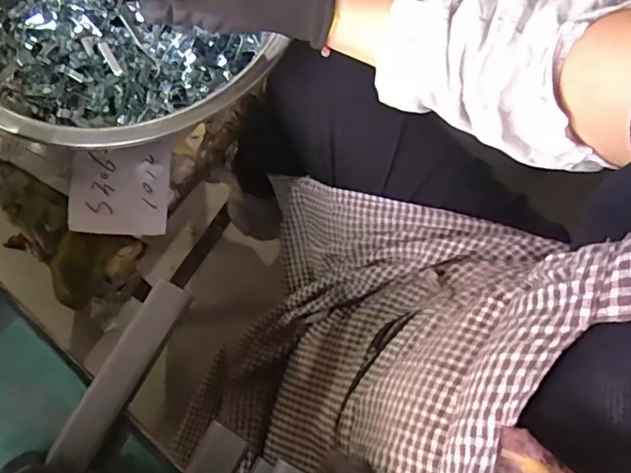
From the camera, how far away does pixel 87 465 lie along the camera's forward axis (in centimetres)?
35.6

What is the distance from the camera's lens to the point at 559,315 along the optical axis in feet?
0.774

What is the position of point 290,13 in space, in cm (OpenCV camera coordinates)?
(-1.9, -16.9, 39.3)

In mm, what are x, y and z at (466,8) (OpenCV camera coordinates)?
(101, -155, 365)

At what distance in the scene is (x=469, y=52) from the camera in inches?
14.79

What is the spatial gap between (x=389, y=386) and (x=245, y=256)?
31.30 inches

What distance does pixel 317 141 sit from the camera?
1.804 ft

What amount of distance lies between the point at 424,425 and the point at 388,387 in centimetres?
4.7

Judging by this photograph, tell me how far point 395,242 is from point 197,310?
26.57 inches

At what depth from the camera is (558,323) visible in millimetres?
234

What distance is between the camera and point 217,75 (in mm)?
541

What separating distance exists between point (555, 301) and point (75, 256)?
0.443m

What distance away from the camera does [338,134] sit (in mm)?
527

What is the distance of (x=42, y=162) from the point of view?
0.542m

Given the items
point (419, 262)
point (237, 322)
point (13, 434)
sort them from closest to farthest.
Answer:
point (13, 434), point (419, 262), point (237, 322)

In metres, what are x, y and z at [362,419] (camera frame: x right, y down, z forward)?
(0.032, 0.129, 0.407)

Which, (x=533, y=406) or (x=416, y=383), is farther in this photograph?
(x=416, y=383)

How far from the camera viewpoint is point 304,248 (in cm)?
62.9

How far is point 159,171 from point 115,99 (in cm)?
8.8

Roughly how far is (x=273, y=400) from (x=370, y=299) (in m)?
0.148

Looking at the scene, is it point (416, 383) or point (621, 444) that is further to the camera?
point (416, 383)

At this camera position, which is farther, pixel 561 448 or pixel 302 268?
pixel 302 268

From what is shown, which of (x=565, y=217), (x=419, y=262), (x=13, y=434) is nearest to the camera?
(x=13, y=434)
